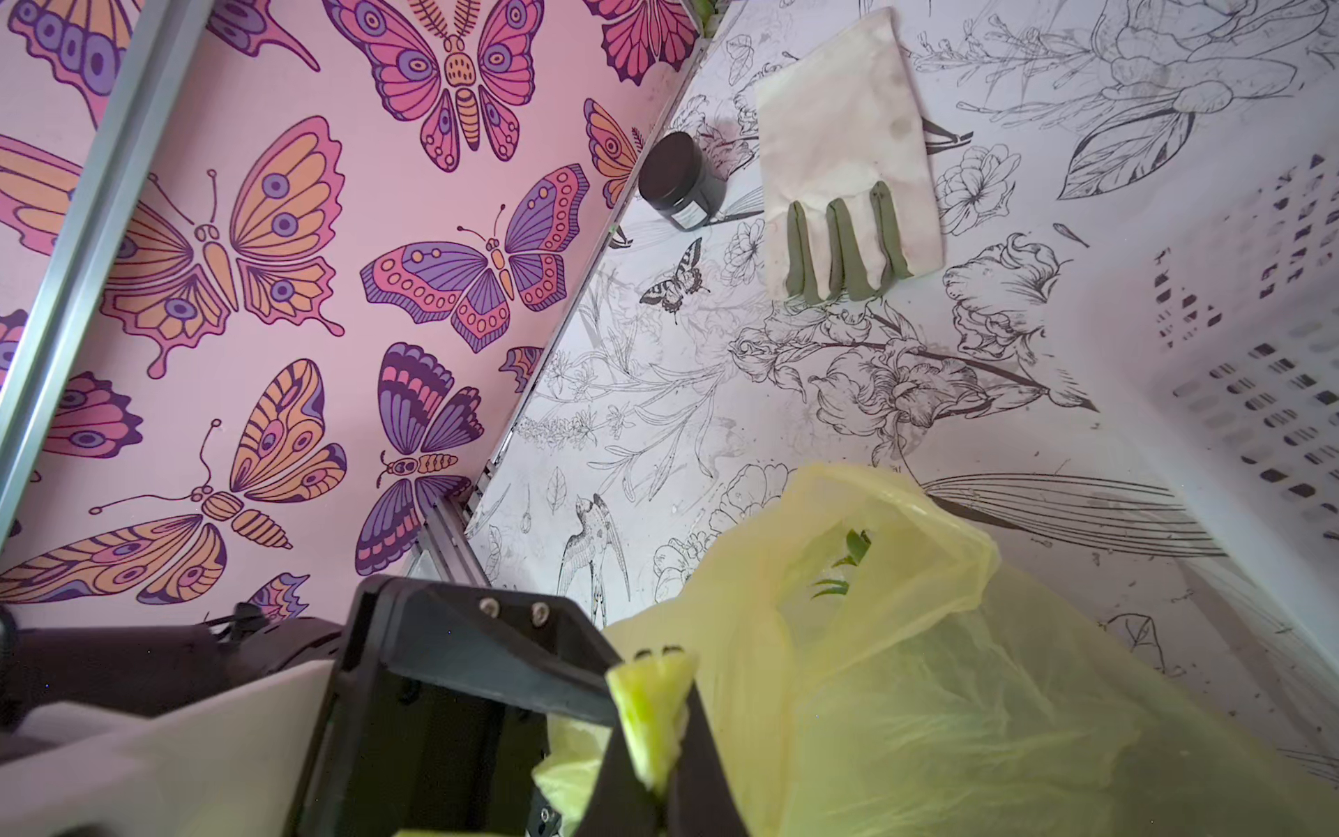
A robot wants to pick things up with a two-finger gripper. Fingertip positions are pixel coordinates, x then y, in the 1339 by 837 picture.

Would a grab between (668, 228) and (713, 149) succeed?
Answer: Yes

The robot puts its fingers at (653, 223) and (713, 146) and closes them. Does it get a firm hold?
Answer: Yes

